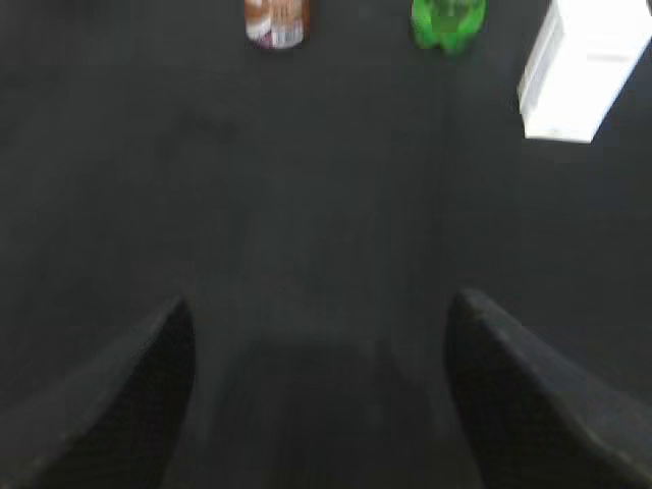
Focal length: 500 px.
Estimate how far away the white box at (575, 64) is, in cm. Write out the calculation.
True size ~ 6.3 cm
Edge pixels: (533, 48), (624, 84)
Size in the image = sqrt((624 - 533)**2 + (84 - 48)**2) = 98 px
Depth = focal length * true size / size in the image = 500 * 6.3 / 98 = 32.1 cm
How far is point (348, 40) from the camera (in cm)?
42.2
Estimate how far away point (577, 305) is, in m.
0.29
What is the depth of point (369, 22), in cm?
43.6
